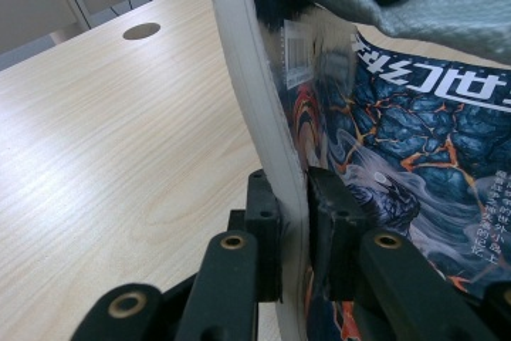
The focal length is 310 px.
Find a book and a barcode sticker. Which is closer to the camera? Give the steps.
Book: pixel (436, 132), depth: about 20.0 cm
Barcode sticker: pixel (297, 31), depth: about 10.4 cm
Comparison: 10.4 < 20.0
Answer: barcode sticker
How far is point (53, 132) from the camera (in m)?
0.269
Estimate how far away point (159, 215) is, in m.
0.194
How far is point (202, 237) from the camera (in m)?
0.179
